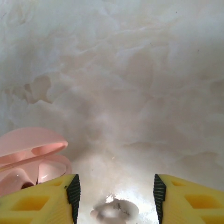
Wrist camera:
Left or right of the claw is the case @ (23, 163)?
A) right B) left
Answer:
B) left
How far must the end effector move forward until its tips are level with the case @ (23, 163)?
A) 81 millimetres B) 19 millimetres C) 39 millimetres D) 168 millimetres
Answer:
B) 19 millimetres
